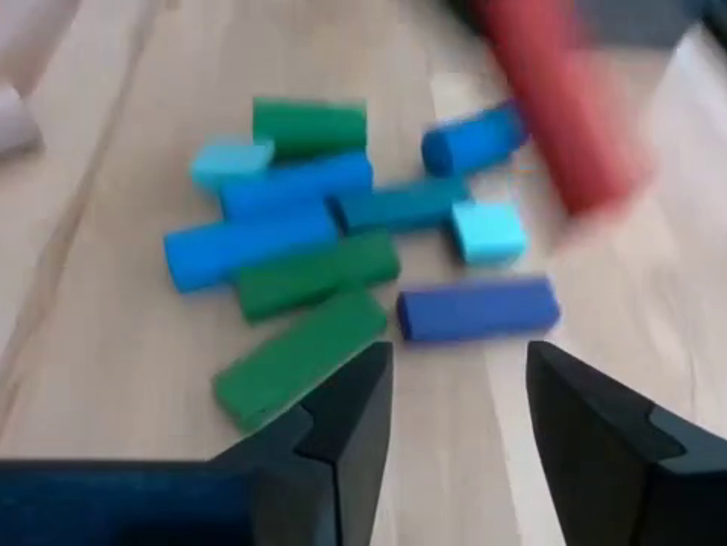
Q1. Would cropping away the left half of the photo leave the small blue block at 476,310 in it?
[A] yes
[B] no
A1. [A] yes

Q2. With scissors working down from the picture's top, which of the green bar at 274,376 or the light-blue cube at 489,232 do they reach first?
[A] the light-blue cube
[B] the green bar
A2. [A] the light-blue cube

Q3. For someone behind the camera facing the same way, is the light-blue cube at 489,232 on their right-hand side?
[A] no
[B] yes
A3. [B] yes

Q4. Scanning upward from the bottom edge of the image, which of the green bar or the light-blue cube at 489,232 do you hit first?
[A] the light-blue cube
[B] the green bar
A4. [B] the green bar

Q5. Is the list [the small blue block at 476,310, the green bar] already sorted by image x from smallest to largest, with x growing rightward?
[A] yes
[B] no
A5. [B] no

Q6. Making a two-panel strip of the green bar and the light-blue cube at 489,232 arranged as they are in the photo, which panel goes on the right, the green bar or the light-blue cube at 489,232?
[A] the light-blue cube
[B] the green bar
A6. [A] the light-blue cube

